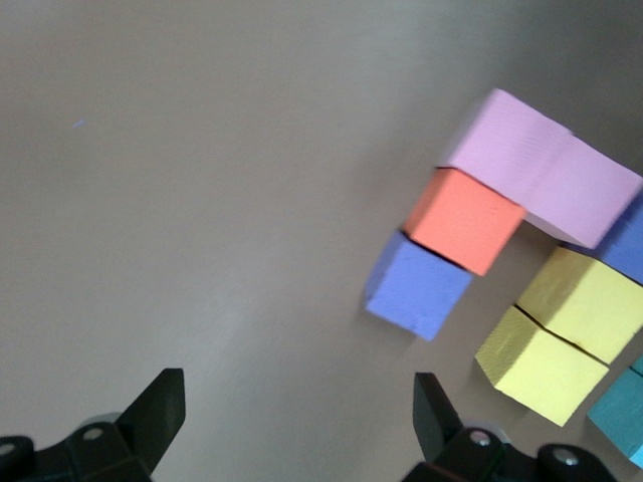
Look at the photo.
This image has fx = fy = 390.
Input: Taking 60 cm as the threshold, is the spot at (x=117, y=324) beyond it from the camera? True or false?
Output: false
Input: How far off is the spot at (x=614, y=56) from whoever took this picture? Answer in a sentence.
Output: In camera coordinates, the spot at (x=614, y=56) has a depth of 31.2 cm.
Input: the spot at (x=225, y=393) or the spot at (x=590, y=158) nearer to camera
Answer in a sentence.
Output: Depth-wise, of the spot at (x=225, y=393) and the spot at (x=590, y=158), the nearer is the spot at (x=590, y=158).
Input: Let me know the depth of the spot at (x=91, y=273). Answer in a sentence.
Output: The distance between the lens and the spot at (x=91, y=273) is 38.5 cm.
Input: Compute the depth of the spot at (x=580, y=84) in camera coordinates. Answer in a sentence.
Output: From the viewpoint of this photo, the spot at (x=580, y=84) is 31.8 cm away.
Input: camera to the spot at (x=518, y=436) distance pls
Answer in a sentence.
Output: The camera sees the spot at (x=518, y=436) at a depth of 37.7 cm.
